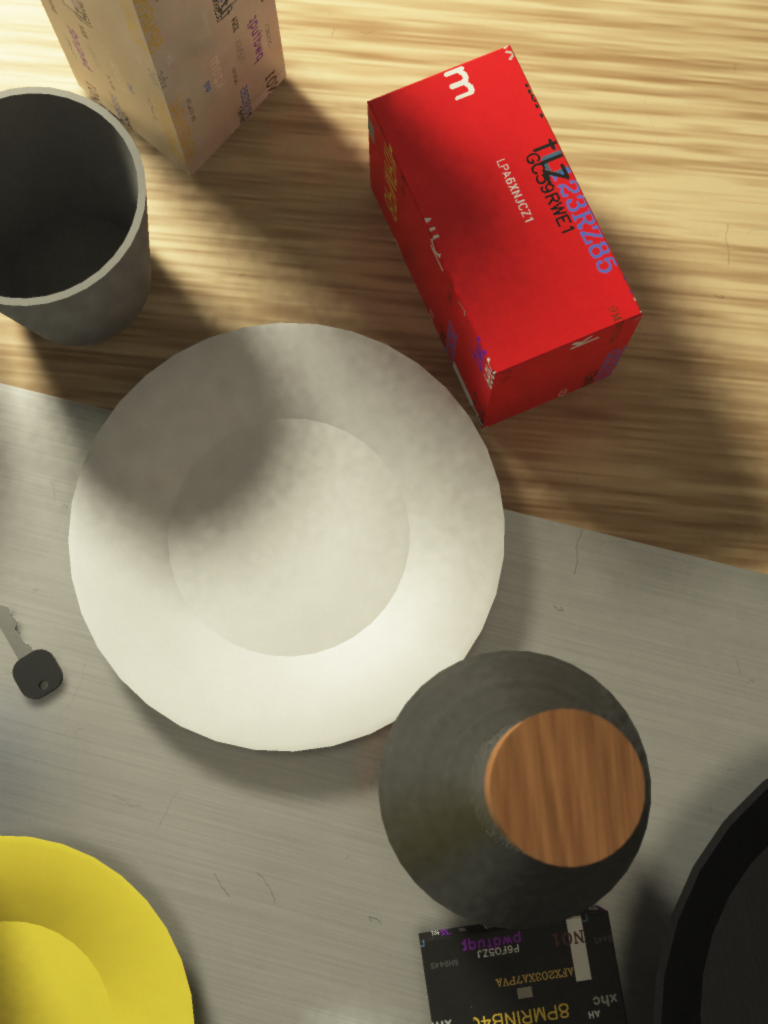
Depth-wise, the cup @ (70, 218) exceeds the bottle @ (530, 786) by 34.3 centimeters.
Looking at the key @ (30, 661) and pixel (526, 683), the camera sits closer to pixel (526, 683).
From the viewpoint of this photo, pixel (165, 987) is 52.2 centimeters away.
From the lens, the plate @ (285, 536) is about 56.9 centimeters away.
